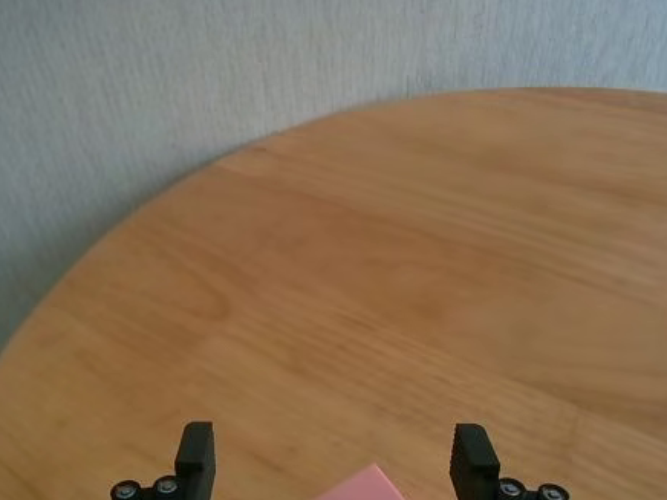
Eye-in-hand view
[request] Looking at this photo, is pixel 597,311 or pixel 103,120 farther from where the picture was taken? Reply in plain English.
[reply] I think pixel 103,120.
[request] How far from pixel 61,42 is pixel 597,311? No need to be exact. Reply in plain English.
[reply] Straight line: 13 in.
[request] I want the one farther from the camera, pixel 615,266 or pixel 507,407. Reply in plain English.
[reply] Pixel 615,266 is deeper.
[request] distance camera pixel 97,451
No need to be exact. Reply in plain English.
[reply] I'd say 10 in.
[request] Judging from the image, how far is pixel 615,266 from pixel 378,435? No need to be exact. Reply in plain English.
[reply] 6 in or so.
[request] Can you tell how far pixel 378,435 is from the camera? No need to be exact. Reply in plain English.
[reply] Around 10 in.
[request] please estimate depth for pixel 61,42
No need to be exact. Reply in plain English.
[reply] Close to 13 in.
